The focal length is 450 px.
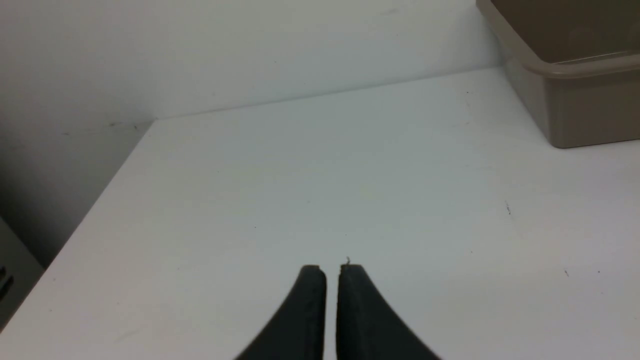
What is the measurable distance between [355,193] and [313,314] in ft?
1.031

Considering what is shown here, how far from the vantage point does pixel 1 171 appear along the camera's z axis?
659mm

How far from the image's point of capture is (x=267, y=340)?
0.259ft

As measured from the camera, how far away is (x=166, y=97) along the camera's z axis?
0.582 metres

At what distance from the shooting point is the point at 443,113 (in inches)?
19.02

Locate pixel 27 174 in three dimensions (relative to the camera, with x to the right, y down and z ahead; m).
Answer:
(-0.429, -0.017, 0.661)

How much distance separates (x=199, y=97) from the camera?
582 mm

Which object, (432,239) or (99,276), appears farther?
(99,276)

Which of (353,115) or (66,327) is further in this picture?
(353,115)

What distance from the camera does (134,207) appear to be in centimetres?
44.2

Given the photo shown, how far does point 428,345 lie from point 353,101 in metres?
0.335

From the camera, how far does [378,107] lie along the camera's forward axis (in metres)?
0.520

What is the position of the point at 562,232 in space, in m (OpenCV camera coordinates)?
(0.172, 0.033, 0.326)

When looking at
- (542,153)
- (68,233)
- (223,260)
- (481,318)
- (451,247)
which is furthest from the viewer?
(68,233)

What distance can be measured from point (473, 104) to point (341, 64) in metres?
0.166

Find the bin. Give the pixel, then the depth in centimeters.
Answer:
(575,100), 35.1 centimeters

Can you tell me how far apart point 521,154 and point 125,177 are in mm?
402

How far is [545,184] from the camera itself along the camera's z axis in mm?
369
